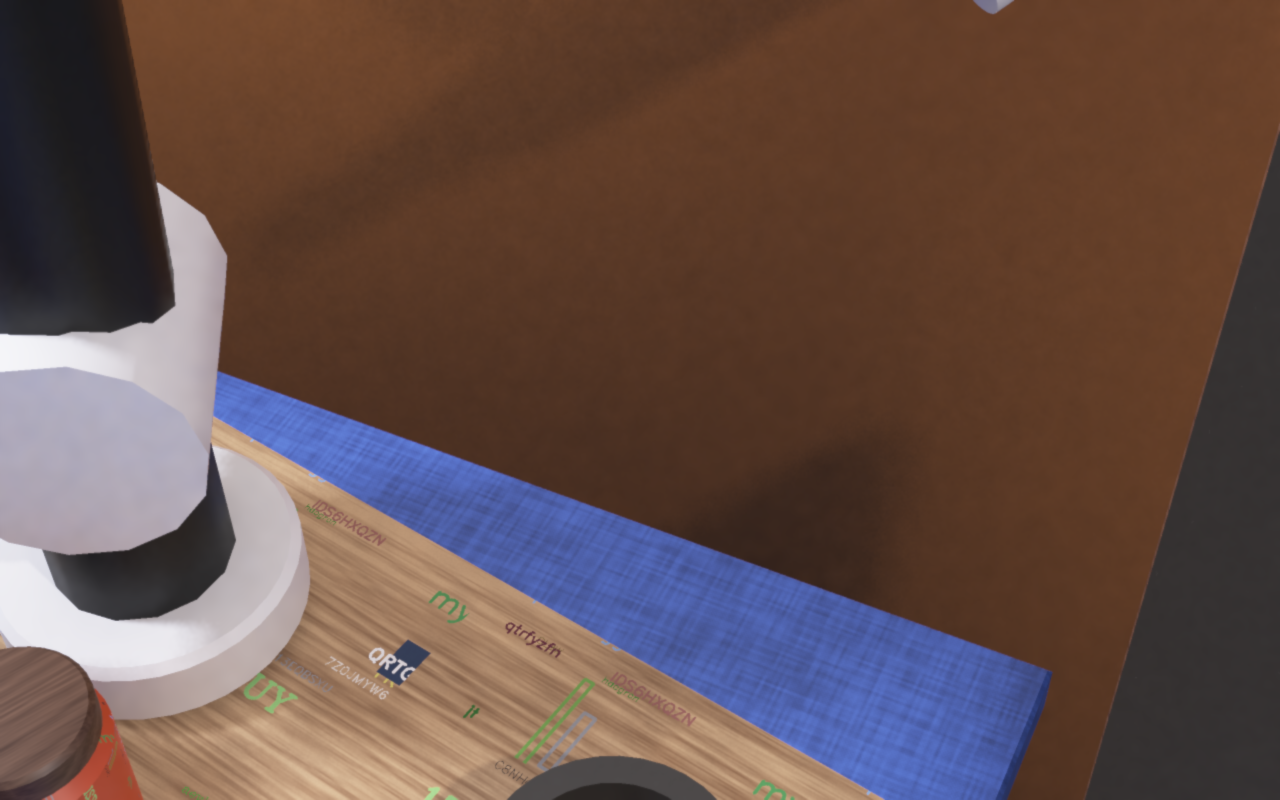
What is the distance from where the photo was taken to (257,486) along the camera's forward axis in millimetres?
831

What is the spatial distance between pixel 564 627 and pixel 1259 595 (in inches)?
40.34

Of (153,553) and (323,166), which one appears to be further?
(323,166)

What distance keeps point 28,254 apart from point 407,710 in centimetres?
26.0

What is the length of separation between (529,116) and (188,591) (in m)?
0.465

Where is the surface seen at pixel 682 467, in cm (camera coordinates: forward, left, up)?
(131.4, -3.0, -4.7)

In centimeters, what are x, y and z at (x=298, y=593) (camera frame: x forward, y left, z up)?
(81.1, 14.7, -8.3)

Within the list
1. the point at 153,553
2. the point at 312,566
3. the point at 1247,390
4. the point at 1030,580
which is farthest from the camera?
the point at 1247,390

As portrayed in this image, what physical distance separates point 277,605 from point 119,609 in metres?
0.064

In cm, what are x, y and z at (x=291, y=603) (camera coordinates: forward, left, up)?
(80.4, 14.9, -8.7)

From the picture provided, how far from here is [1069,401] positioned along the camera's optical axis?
111.0cm

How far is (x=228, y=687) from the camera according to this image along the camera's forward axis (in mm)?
789

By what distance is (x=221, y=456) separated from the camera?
0.844 meters

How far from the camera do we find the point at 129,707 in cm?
77.7

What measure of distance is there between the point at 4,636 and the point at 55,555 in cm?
4.9

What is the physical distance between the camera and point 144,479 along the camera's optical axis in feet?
2.285

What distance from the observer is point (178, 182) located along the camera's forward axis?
4.441ft

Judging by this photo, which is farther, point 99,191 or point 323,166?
point 323,166

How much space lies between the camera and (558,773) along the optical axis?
0.711 meters

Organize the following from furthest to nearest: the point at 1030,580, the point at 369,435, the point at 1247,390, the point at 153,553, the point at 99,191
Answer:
the point at 1247,390 > the point at 1030,580 > the point at 369,435 > the point at 153,553 > the point at 99,191

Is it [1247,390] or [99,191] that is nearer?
[99,191]

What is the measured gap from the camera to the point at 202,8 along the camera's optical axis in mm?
1219

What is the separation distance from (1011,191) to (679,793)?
45.5cm
